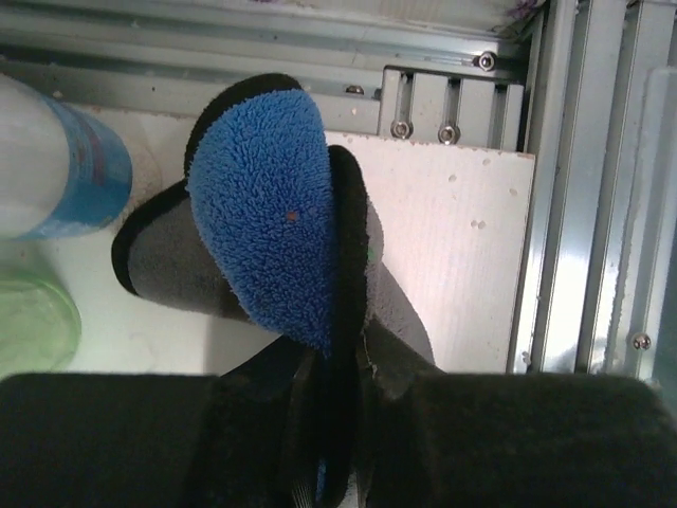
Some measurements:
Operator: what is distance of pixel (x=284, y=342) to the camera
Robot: 9.9 cm
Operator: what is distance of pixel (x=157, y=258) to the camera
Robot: 20.1 cm
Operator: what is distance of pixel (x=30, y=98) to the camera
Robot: 14.2 cm
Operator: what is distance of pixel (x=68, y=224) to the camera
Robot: 17.0 cm
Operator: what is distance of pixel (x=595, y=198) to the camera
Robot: 24.1 cm
